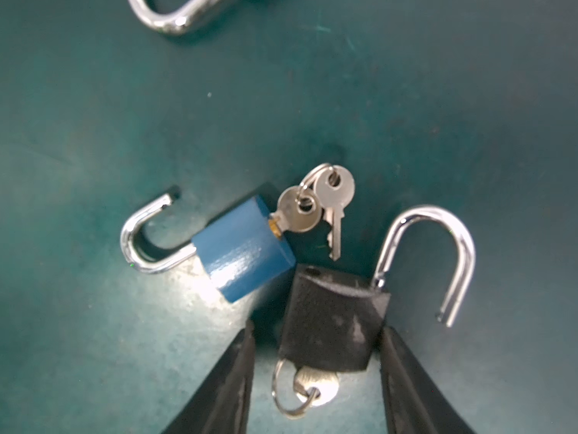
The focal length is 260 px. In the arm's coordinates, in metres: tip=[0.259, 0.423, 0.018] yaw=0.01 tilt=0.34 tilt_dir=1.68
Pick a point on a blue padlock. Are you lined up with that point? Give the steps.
Blue padlock: pixel (241, 248)
Where the gripper would land: (315, 343)
Offset right in the image ≈ -0.023 m
Offset up in the image ≈ 0.036 m
Image right, in the arm's axes = (cos(yaw), sin(yaw)) = (cos(0.01), sin(0.01)) = (1.000, 0.010)
Image up, in the arm's axes = (-sin(yaw), cos(yaw)) = (-0.010, 1.000)
Move = offset right × image right + offset up × image up = -0.023 × (1.000, 0.010) + 0.036 × (-0.010, 1.000) = (-0.023, 0.036) m
Goal = tip + move = (0.259, 0.423) + (-0.023, 0.036) = (0.236, 0.459) m
Distance to move = √((-0.023)² + 0.036²) = 0.043 m
Lined up (within 0.02 m)? 0.043 ≥ 0.02, so no
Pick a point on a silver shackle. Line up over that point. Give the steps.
Silver shackle: pixel (426, 211)
Where the gripper would land: (315, 343)
Offset right in the image ≈ 0.035 m
Offset up in the image ≈ 0.047 m
Image right, in the arm's axes = (cos(yaw), sin(yaw)) = (cos(0.01), sin(0.01)) = (1.000, 0.010)
Image up, in the arm's axes = (-sin(yaw), cos(yaw)) = (-0.010, 1.000)
Move = offset right × image right + offset up × image up = 0.035 × (1.000, 0.010) + 0.047 × (-0.010, 1.000) = (0.035, 0.047) m
Goal = tip + move = (0.259, 0.423) + (0.035, 0.047) = (0.294, 0.470) m
Distance to move = √(0.035² + 0.047²) = 0.059 m
Lined up to begin with (within 0.02 m)? 0.059 ≥ 0.02, so no
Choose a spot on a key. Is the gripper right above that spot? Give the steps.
Key: pixel (298, 215)
Where the gripper would land: (315, 343)
Offset right in the image ≈ -0.005 m
Offset up in the image ≈ 0.045 m
Image right, in the arm's axes = (cos(yaw), sin(yaw)) = (cos(0.01), sin(0.01)) = (1.000, 0.010)
Image up, in the arm's axes = (-sin(yaw), cos(yaw)) = (-0.010, 1.000)
Move = offset right × image right + offset up × image up = -0.005 × (1.000, 0.010) + 0.045 × (-0.010, 1.000) = (-0.005, 0.045) m
Goal = tip + move = (0.259, 0.423) + (-0.005, 0.045) = (0.254, 0.468) m
Distance to move = √((-0.005)² + 0.045²) = 0.045 m
Lined up (within 0.02 m)? 0.045 ≥ 0.02, so no
